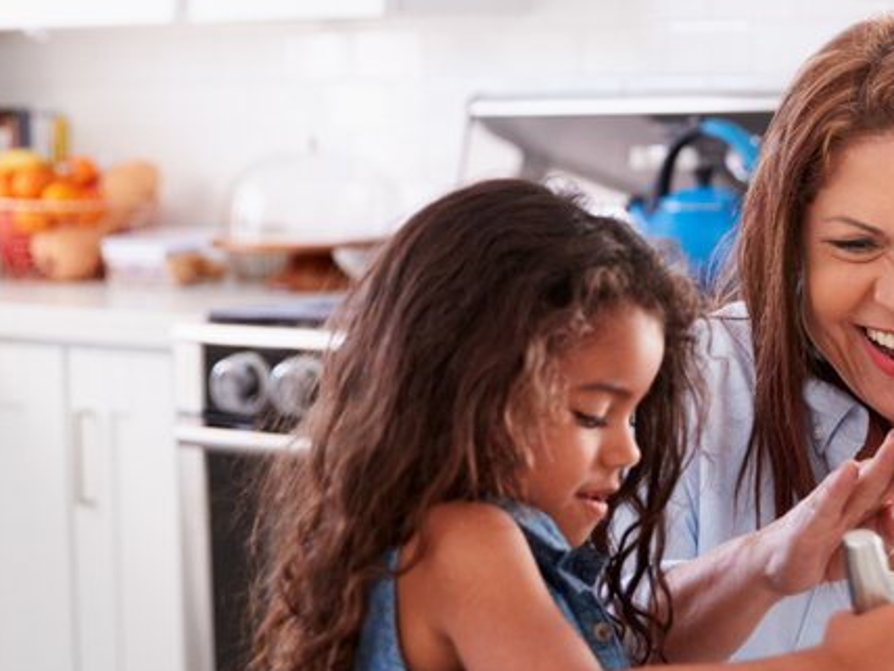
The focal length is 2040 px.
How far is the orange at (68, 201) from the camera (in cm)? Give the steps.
Endpoints: (38, 207), (106, 207)
Real span ~ 12.4 cm
Span in the image = 106 - 38 = 68 px
Depth = focal length * real span / span in the image = 2040 * 12.4 / 68 = 372.0 cm
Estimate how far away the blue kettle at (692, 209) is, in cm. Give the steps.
Endpoints: (732, 122), (653, 238)
Real span ~ 19.3 cm
Span in the image = sqrt((732 - 653)**2 + (238 - 122)**2) = 140 px
Depth = focal length * real span / span in the image = 2040 * 19.3 / 140 = 281.2 cm
